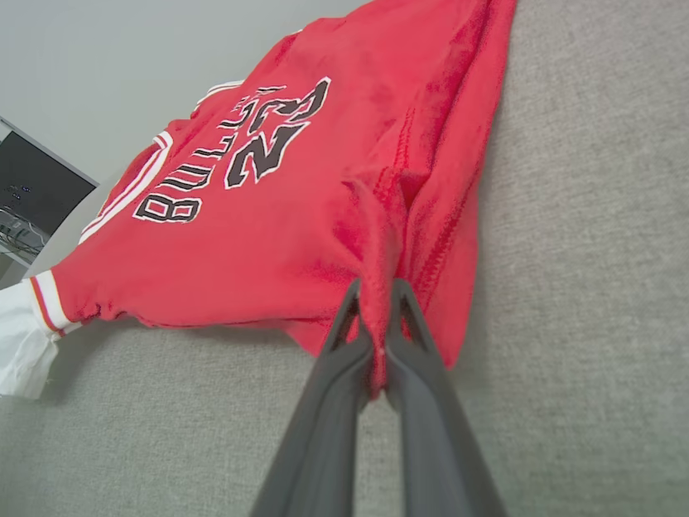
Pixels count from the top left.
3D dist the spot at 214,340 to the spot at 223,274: 3 centimetres
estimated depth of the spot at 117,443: 22 centimetres
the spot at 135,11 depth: 74 centimetres
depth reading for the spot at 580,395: 10 centimetres
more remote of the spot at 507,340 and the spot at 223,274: the spot at 223,274
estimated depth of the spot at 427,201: 15 centimetres
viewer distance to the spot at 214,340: 21 centimetres
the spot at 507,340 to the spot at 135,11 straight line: 88 centimetres
